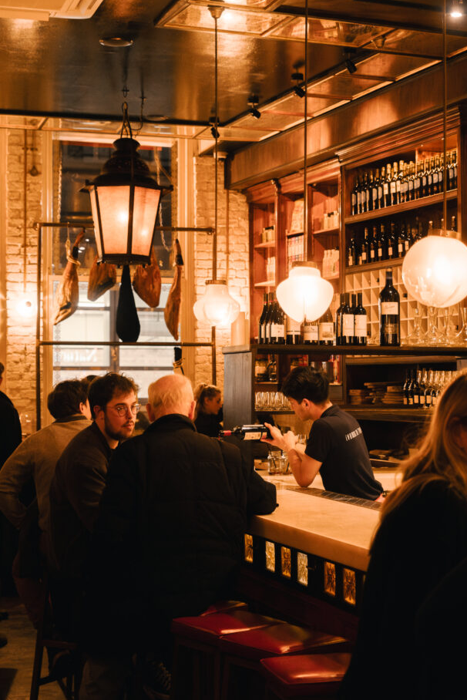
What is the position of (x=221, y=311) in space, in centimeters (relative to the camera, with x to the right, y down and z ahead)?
(-9, -28, 653)

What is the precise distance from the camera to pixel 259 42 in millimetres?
5879

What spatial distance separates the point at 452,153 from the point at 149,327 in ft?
14.6

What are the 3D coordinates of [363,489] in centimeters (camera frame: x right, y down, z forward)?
(69, 74, 481)

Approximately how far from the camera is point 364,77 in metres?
6.58

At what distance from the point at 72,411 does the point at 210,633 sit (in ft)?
6.89

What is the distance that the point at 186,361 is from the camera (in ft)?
32.9

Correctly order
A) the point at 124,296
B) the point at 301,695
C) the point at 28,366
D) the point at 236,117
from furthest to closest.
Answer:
the point at 28,366 → the point at 236,117 → the point at 124,296 → the point at 301,695

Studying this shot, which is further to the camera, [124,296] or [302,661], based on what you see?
[124,296]

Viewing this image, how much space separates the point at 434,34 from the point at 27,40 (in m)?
2.60

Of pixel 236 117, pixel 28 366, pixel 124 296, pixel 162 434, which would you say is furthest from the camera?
pixel 28 366

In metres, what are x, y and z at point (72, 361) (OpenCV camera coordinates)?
(-1.76, 0.13, 9.90)

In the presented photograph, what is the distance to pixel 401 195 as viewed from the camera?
7.51 m

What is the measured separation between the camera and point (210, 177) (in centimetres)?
1010

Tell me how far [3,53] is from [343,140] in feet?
10.2

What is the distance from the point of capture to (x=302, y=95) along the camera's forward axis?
22.2 ft

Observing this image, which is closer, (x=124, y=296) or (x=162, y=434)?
(x=162, y=434)

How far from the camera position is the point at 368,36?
5497mm

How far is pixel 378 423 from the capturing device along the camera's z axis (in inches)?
303

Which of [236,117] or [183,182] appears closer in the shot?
[236,117]

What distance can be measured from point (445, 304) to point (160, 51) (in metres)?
3.18

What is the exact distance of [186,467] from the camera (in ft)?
11.5

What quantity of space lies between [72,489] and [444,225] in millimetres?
2067
